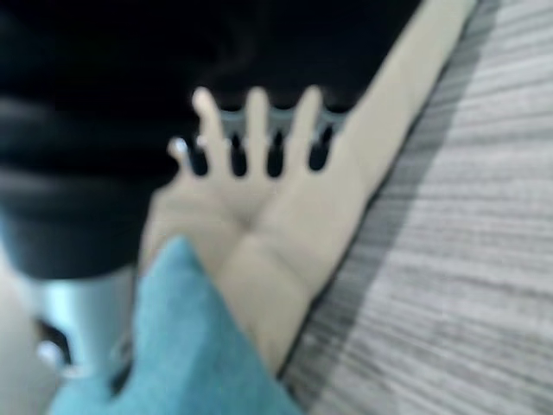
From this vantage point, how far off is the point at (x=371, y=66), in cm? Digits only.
7.5
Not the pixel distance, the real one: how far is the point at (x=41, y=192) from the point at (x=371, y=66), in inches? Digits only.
3.4
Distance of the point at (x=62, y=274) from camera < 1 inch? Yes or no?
no
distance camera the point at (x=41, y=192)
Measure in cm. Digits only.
5.7
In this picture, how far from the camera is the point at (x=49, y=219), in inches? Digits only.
2.4
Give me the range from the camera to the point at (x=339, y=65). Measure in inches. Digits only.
2.9
